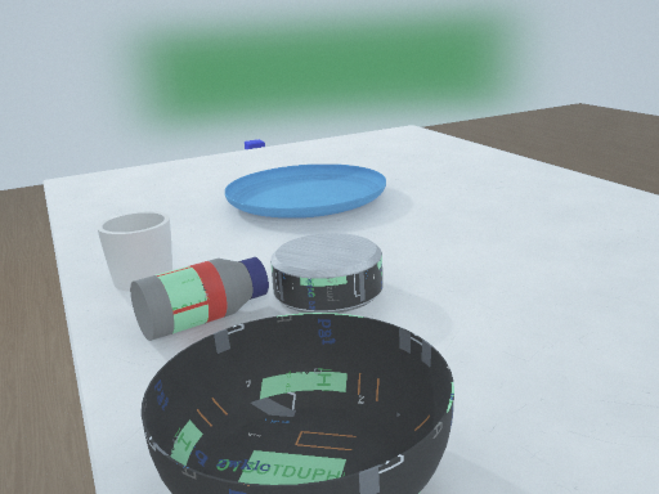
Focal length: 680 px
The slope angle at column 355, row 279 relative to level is 89°.
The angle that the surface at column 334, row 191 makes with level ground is 0°.
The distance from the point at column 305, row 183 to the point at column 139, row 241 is 31.9 cm.
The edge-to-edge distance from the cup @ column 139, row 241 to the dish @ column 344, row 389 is 19.6 cm.
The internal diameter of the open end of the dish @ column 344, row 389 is 14.0 cm.
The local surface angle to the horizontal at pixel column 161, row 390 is 87°.
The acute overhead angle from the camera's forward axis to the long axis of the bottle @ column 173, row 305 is 58°.
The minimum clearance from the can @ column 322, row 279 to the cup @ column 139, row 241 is 9.4 cm.
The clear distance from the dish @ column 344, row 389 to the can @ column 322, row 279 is 9.8 cm.
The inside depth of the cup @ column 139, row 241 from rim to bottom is 4.8 cm.
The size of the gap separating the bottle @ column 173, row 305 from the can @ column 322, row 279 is 0.6 cm.
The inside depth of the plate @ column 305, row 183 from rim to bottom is 1.6 cm.
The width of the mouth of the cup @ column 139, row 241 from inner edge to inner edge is 5.0 cm.
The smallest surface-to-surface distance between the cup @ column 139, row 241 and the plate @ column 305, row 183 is 12.8 cm.
